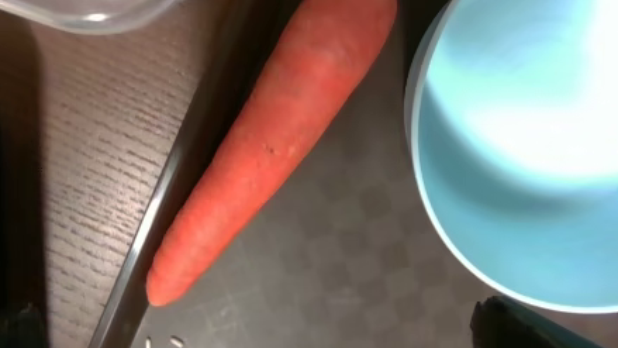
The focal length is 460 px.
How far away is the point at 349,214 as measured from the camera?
0.185 meters

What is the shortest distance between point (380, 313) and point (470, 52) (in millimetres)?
110

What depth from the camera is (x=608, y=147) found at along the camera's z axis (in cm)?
18.2

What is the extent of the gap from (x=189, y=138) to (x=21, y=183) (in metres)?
0.073

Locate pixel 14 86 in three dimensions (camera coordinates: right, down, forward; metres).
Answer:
(-0.110, -0.033, 0.159)

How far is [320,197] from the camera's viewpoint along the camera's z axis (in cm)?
18.2

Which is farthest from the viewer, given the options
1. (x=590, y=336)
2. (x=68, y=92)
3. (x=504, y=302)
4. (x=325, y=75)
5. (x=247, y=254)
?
(x=590, y=336)

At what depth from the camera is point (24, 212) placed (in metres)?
0.172

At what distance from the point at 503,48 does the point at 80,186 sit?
0.167 metres

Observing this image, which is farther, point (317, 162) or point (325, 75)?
point (317, 162)

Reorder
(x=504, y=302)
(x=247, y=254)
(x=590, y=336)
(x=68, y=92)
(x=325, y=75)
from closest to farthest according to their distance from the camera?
(x=504, y=302), (x=325, y=75), (x=68, y=92), (x=247, y=254), (x=590, y=336)

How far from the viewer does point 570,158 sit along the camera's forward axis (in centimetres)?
18.5

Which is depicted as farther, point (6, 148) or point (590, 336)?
point (590, 336)

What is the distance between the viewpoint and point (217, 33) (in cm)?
16.1

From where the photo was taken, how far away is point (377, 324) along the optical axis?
0.655ft

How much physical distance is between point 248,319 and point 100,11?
0.440 feet

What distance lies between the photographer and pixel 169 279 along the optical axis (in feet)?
0.538

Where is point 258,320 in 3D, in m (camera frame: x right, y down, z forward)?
(-0.022, 0.062, 0.193)

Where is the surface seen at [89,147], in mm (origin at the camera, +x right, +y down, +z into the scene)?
(-85, -10, 168)

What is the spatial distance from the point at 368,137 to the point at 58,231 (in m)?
0.129

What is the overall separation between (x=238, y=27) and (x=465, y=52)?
3.21 inches

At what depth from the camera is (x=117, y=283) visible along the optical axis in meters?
0.175
